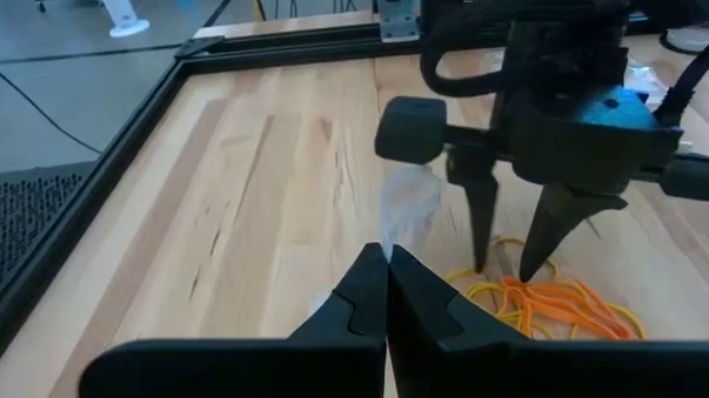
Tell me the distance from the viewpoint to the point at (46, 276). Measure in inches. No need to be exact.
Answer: 12
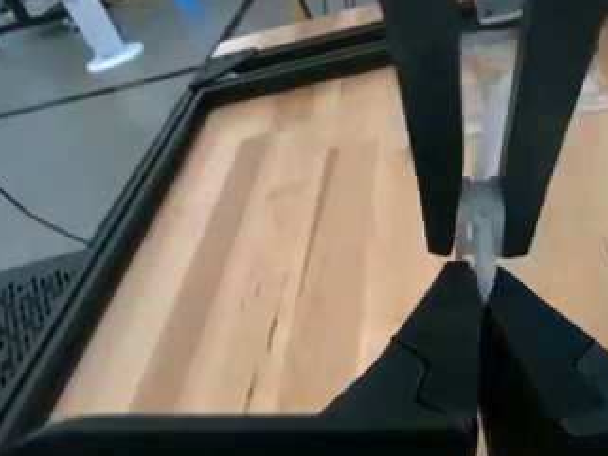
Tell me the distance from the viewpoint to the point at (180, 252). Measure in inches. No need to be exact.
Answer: 18
